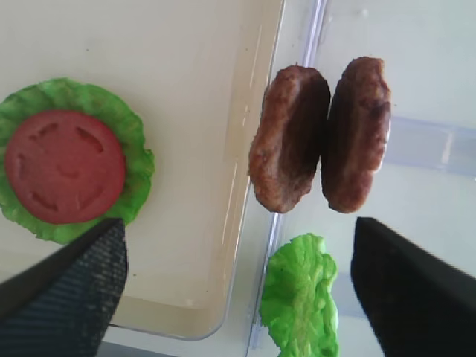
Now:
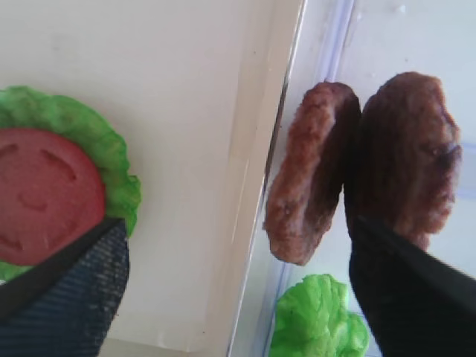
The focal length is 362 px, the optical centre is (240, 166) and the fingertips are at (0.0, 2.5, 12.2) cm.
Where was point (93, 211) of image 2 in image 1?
[116, 178]
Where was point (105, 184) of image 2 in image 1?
[125, 156]
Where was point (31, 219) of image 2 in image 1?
[66, 185]
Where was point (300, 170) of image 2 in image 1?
[273, 126]
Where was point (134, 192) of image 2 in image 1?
[149, 163]
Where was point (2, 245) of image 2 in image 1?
[41, 207]
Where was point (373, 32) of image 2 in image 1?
[342, 31]
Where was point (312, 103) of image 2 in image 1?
[282, 77]
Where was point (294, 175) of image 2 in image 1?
[269, 130]
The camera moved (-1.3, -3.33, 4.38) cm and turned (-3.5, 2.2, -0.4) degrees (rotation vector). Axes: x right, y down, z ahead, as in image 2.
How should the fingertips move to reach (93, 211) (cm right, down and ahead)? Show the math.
Match in image 1: (116, 178)
Lens distortion: small
With the camera's turn undone = (116, 178) rotated by (3.5, -2.2, 0.4) degrees = (100, 155)
Parallax in y = 155 − 211 = -56 px
Pixels from centre = 155 − 166 = -11 px
Depth = (focal length × move down − pixels from centre × move ahead) / parallax = (362 × (-3.33) − (-11) × 4.38) / (-56) = (-1205.46 − (-48.18)) / (-56) = -1157.28 / (-56) = 20.7 cm
Right of the camera = (x − centre x) × depth / focal length = (93 − 240) × 20.7 / 362 = -8.4 cm
Down from the camera = (y − centre y) × depth / focal length = (211 − 166) × 20.7 / 362 = 2.6 cm
Offset = (right, down, depth) − fingertips = (-8.4, 2.6, 20.7) − (0.0, 2.5, 12.2) = (-8.4, 0.1, 8.5) cm
Would the fingertips close on that exact spot? no
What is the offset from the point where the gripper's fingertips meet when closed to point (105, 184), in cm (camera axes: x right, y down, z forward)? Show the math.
Match in image 1: (125, 156)
Lens distortion: small
With the camera's turn undone = (125, 156) rotated by (3.5, -2.2, 0.4) degrees = (109, 133)
Parallax in y = 133 − 184 = -51 px
Pixels from centre = 133 − 166 = -33 px
Depth = (focal length × move down − pixels from centre × move ahead) / parallax = (362 × (-3.33) − (-33) × 4.38) / (-51) = (-1205.46 − (-144.54)) / (-51) = -1060.92 / (-51) = 20.8 cm
Right of the camera = (x − centre x) × depth / focal length = (105 − 240) × 20.8 / 362 = -7.8 cm
Down from the camera = (y − centre y) × depth / focal length = (184 − 166) × 20.8 / 362 = 1.0 cm
Offset = (right, down, depth) − fingertips = (-7.8, 1.0, 20.8) − (0.0, 2.5, 12.2) = (-7.8, -1.5, 8.6) cm
Would the fingertips close on that exact spot? no
